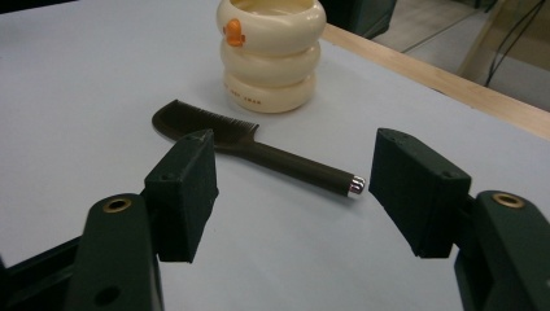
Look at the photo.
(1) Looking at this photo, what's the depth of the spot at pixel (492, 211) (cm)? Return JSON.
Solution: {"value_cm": 6.5}
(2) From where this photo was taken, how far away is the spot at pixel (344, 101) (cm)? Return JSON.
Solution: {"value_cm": 32.5}
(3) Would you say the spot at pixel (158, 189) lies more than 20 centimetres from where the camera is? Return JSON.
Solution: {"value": false}
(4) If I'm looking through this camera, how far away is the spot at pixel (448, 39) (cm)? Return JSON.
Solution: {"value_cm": 215.9}
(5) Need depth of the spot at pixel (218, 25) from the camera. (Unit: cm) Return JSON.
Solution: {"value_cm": 26.2}
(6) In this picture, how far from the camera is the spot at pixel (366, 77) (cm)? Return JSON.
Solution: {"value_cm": 36.4}
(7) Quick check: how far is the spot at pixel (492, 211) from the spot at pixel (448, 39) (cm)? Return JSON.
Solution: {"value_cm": 262.0}
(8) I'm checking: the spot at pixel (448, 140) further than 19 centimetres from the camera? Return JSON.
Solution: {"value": true}
